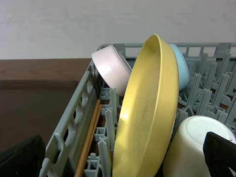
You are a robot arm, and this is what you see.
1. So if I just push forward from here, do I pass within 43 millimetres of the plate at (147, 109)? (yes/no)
no
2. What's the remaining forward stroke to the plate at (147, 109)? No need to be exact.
122 millimetres
